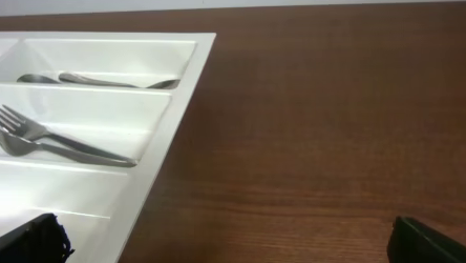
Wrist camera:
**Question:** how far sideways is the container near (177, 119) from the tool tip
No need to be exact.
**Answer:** Should be 4 cm to the left.

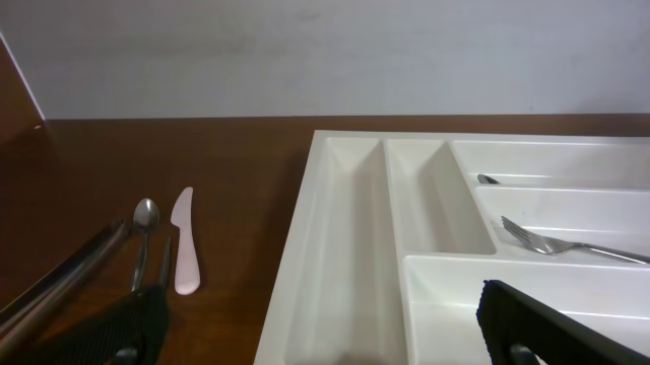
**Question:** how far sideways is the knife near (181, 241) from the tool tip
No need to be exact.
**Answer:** Should be 15 cm to the left.

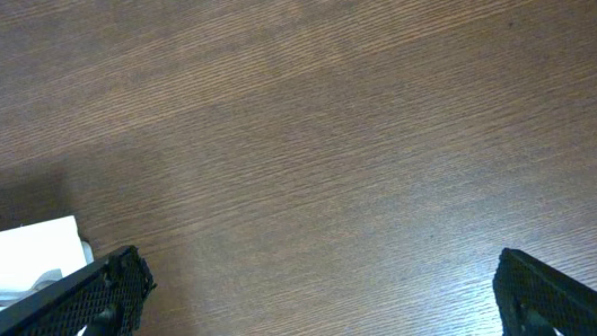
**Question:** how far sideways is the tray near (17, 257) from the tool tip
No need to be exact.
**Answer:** Should be 22 cm to the left.

